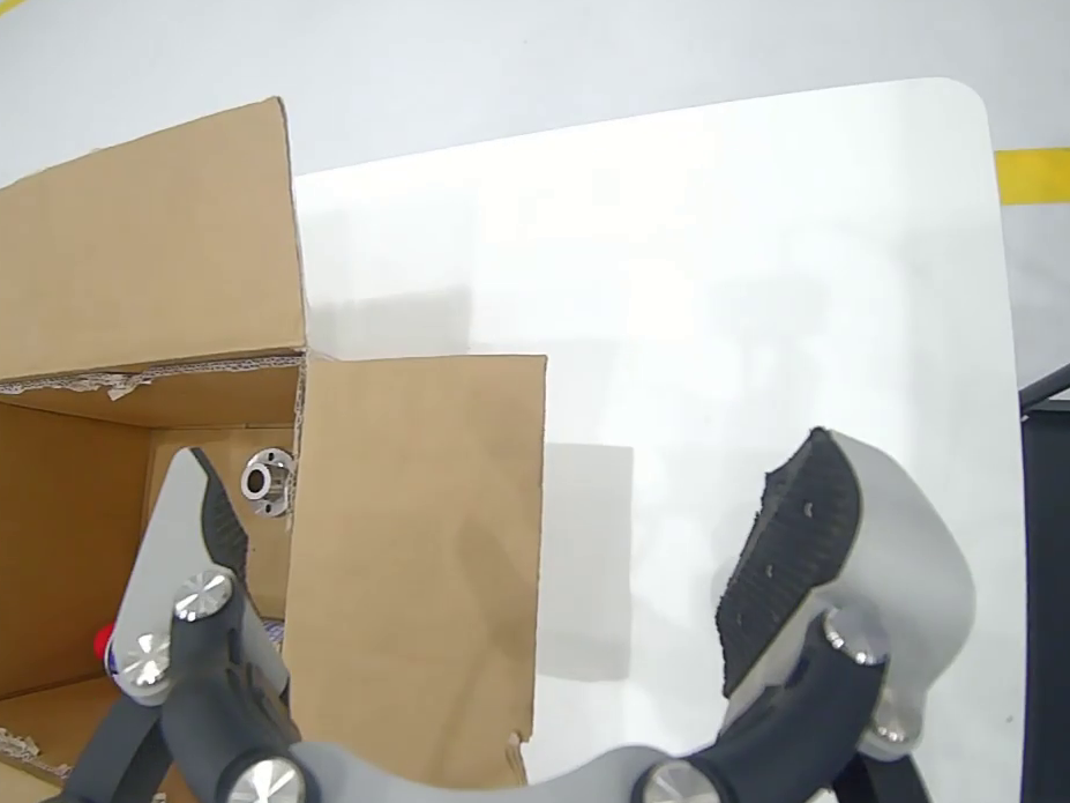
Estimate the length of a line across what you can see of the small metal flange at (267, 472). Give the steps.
Actual size ≈ 5.4 cm
Opposite edges: (261, 514), (271, 447)
Size in pixels = sqrt((271 - 261)^2 + (514 - 447)^2) = 68 px
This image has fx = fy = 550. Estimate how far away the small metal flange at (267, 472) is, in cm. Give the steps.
Distance = focal length * actual size / size in pixels = 550 * 5.4 / 68 = 43.7 cm
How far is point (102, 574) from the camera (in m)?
0.459
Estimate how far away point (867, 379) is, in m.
0.321
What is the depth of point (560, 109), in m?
1.145
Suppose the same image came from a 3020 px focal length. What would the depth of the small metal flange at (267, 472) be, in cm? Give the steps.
Distance = focal length * actual size / size in pixels = 3020 * 5.4 / 68 = 239.8 cm
